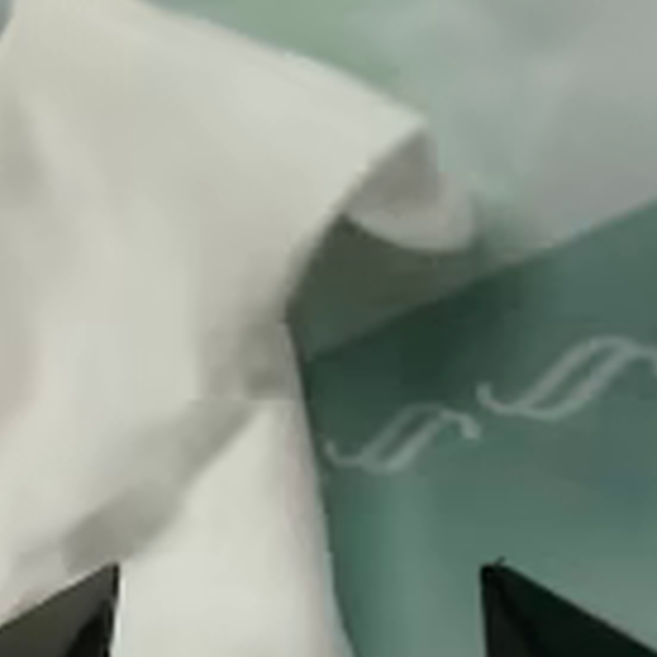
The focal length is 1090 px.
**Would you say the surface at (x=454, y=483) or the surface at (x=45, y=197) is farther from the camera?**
the surface at (x=45, y=197)

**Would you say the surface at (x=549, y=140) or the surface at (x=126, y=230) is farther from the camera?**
the surface at (x=126, y=230)

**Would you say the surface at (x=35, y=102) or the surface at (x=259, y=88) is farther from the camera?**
the surface at (x=35, y=102)

